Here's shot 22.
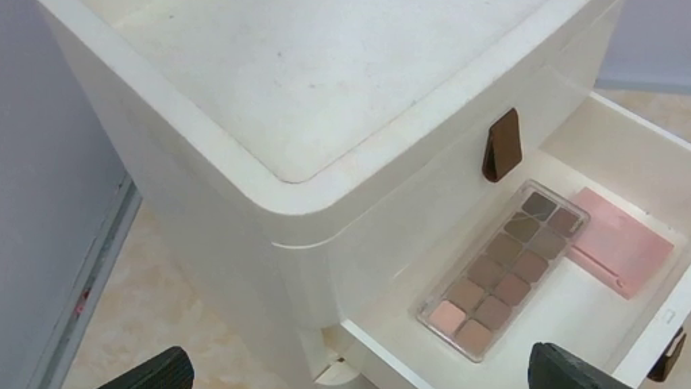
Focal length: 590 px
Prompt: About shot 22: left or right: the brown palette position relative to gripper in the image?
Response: right

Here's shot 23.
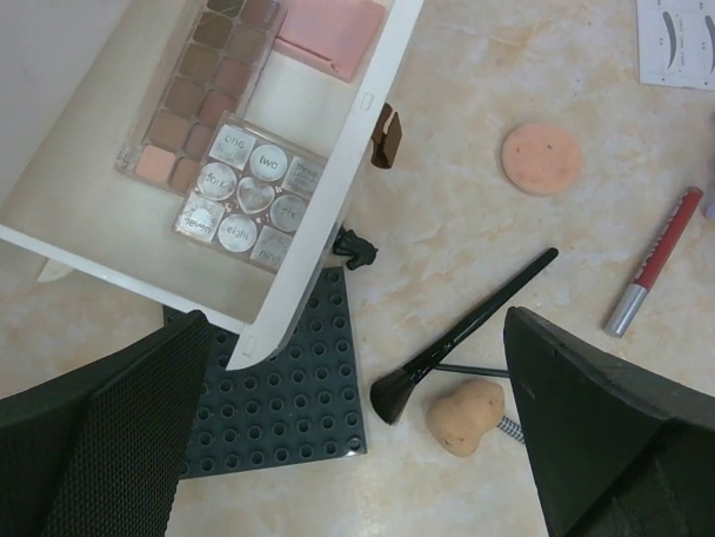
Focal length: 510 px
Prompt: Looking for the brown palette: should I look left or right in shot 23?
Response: left

